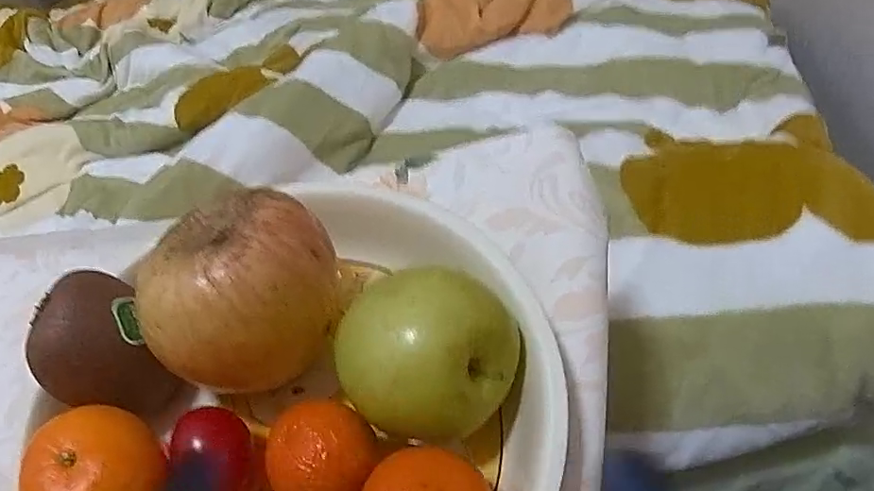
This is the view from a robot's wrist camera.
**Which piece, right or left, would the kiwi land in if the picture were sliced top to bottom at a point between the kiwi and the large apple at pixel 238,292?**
left

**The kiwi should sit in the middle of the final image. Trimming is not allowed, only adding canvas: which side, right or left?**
left

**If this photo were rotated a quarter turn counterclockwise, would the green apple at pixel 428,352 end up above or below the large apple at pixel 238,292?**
above

